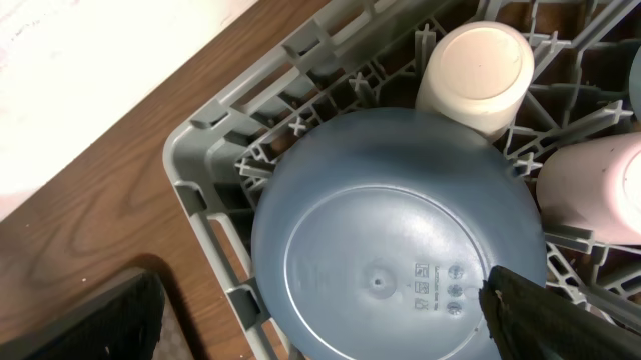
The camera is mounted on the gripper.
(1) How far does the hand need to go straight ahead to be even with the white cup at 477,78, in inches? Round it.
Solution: 5in
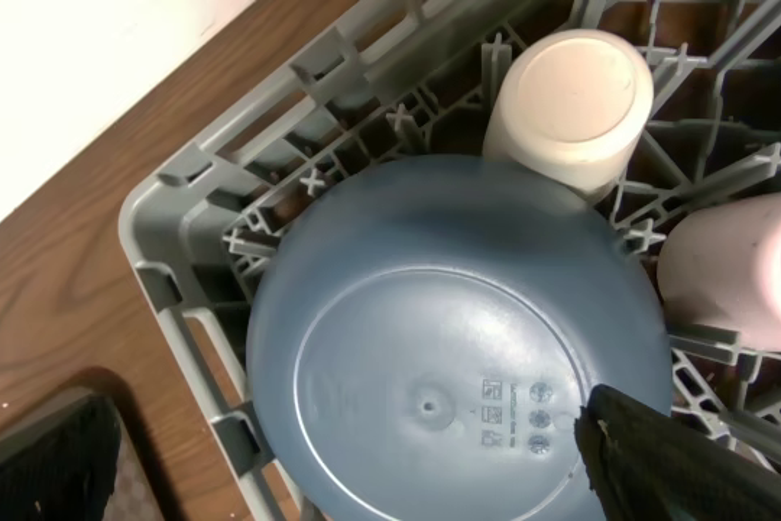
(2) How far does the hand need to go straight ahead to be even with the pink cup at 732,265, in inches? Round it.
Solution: 4in
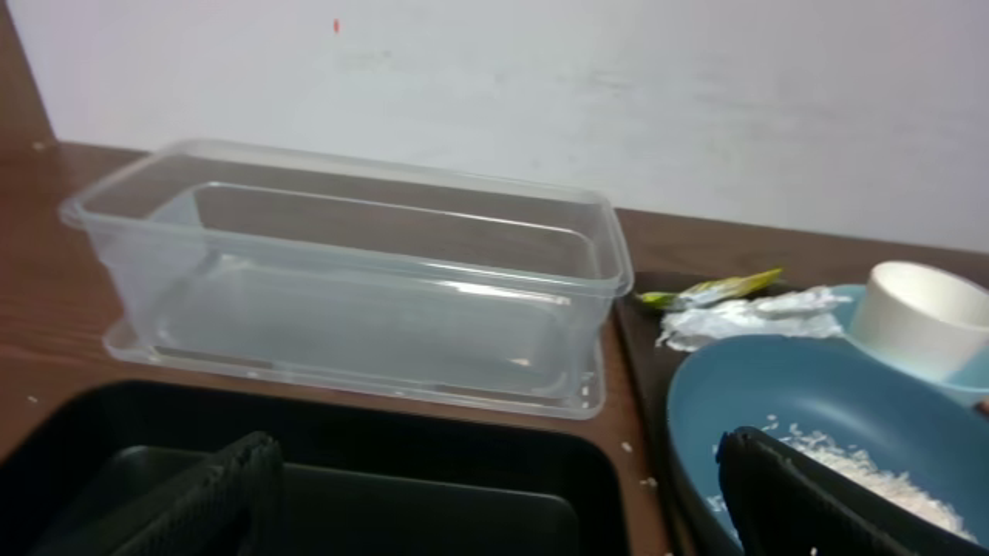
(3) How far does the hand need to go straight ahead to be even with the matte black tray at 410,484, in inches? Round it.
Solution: 5in
